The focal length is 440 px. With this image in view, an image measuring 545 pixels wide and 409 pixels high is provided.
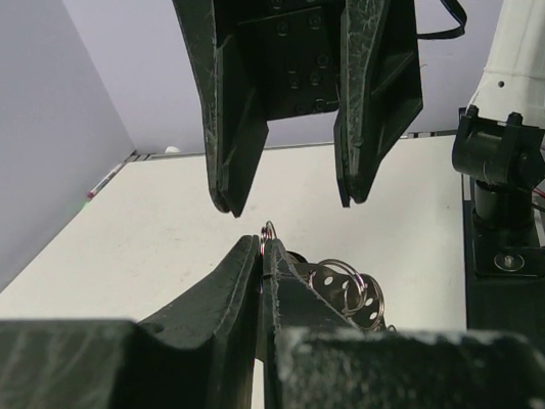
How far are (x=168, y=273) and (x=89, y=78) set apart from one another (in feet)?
1.79

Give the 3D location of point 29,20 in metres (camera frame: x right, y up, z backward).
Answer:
(-0.459, 0.346, -0.825)

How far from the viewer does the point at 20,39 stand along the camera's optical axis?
811 millimetres

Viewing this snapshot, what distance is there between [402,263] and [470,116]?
192 millimetres

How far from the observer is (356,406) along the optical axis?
30 millimetres

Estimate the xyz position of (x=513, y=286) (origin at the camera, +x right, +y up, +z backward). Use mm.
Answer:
(258, -88, -469)

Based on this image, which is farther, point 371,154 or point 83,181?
point 83,181

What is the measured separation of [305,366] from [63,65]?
39.93 inches

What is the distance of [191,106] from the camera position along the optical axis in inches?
37.95

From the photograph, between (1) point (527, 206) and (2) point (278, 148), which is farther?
(2) point (278, 148)

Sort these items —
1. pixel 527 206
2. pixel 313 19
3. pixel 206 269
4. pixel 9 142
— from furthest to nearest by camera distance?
pixel 9 142 → pixel 206 269 → pixel 527 206 → pixel 313 19

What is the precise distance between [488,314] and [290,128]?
56.6cm

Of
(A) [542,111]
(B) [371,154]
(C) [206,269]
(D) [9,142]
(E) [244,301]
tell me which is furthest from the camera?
(D) [9,142]

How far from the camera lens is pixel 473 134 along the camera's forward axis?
46.8cm

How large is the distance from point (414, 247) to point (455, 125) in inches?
13.89

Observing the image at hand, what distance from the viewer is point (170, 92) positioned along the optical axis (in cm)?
96.0

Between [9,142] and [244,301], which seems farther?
[9,142]

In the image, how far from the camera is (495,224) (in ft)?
1.72

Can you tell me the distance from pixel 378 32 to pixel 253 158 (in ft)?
0.23

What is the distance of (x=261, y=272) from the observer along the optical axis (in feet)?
0.42

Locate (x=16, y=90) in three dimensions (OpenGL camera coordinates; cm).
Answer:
(-46.6, 20.8, -80.3)

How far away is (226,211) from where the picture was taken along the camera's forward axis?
0.16 m

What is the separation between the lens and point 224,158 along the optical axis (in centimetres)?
16.1
